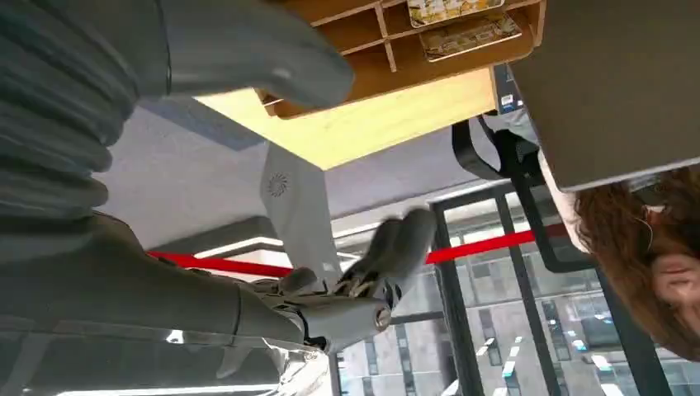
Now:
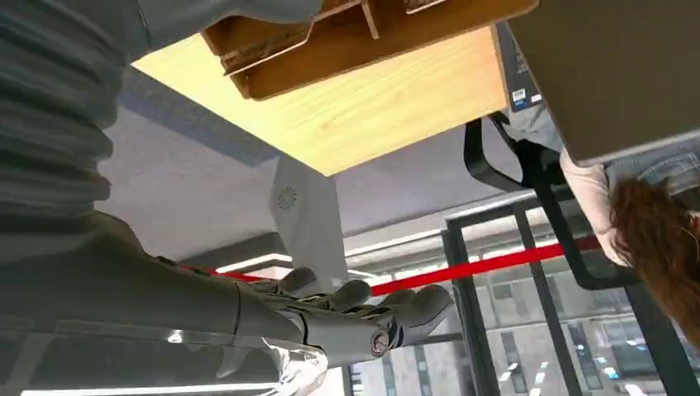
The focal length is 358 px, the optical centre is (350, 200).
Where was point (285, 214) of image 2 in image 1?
[275, 201]
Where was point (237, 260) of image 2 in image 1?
[221, 244]
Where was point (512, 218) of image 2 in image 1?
[492, 201]
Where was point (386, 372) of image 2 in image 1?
[368, 349]
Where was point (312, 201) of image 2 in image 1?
[303, 188]
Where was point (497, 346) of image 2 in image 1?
[475, 322]
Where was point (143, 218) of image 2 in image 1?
[126, 202]
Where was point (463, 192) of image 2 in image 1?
[447, 176]
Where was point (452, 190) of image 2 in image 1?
[437, 174]
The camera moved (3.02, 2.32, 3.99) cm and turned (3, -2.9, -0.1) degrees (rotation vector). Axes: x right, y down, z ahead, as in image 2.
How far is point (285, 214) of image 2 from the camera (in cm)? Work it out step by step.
In image 1: (275, 201)
Lens distortion: small
Corrected for the turn = (275, 201) rotated by (-3, 2.9, 0.1) degrees = (294, 220)
Parallax in x = 294 - 285 = 9 px, too small to triangulate
Depth ≈ 132.4 cm
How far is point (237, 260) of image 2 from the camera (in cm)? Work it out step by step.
In image 1: (221, 244)
Lens distortion: small
Corrected for the turn = (221, 244) rotated by (-3, 2.9, 0.1) degrees = (240, 262)
Parallax in x = 240 - 237 = 3 px, too small to triangulate
Depth ≈ 332.5 cm
